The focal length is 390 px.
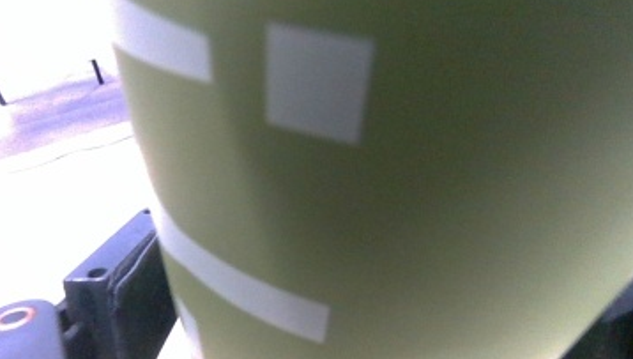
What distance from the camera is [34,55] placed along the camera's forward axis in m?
1.445

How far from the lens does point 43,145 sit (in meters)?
1.485

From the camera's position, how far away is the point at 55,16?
1394 mm

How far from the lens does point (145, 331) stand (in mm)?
72

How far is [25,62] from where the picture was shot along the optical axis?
1.443m

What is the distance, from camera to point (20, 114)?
5.473ft

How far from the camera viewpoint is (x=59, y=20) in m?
1.406

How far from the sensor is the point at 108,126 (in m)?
1.623

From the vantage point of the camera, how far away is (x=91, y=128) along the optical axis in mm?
1600
